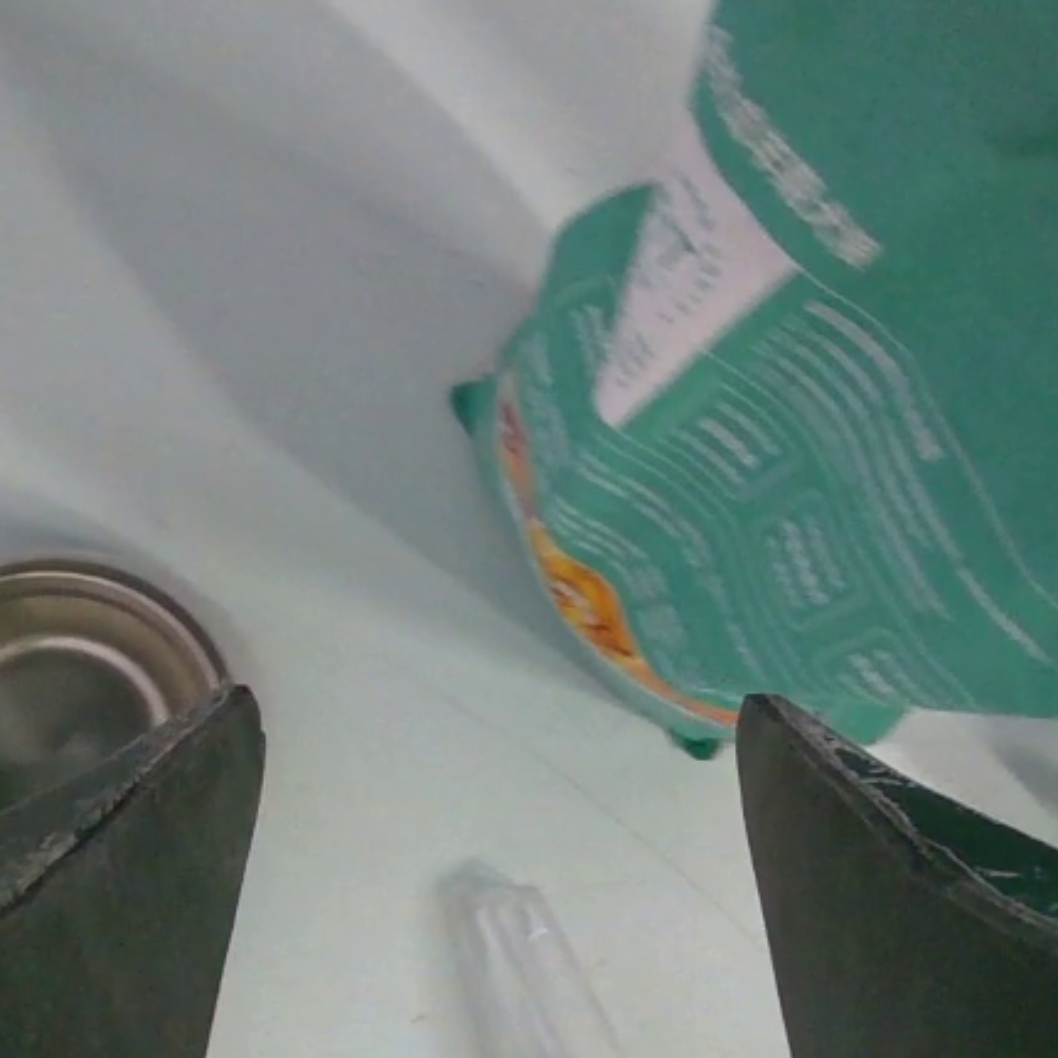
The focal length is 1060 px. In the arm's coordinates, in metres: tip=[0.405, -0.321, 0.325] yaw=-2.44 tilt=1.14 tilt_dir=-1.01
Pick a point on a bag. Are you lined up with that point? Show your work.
Bag: at (1029, 461)
Where the gripper would land if lowered straight down: (276, 800)
Gap right in the picture ≈ 0.116 m
Gap up in the picture ≈ 0.055 m
Picture right, in the arm's axes = (cos(yaw), sin(yaw)) = (cos(-2.44), sin(-2.44)) = (-0.764, -0.645)
Picture up, in the arm's axes = (-sin(yaw), cos(yaw)) = (0.645, -0.764)
Move = gap right × picture right + gap up × picture up = 0.116 × (-0.764, -0.645) + 0.055 × (0.645, -0.764) = (-0.053, -0.117) m
New position = tip + move = (0.405, -0.321) + (-0.053, -0.117) = (0.352, -0.438) m
Length of the move = √((-0.053)² + (-0.117)²) = 0.128 m
Lined up (within 0.02 m)? 0.128 ≥ 0.02, so no
